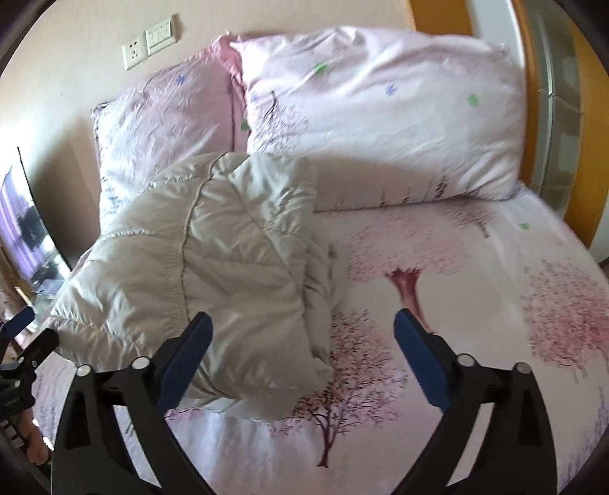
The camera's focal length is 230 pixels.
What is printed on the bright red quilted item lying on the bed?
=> The quilted item on the bed is pale grey or off-white rather than bright red, and no print is visible on it.
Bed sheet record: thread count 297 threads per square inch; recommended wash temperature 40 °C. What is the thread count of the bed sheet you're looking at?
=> 297 threads per square inch
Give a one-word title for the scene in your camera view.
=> Bedroom
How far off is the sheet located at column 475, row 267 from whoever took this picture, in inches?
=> 8.9 inches
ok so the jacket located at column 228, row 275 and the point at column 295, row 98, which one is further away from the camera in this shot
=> the point at column 295, row 98
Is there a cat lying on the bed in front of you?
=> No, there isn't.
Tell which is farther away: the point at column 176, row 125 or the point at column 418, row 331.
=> the point at column 176, row 125
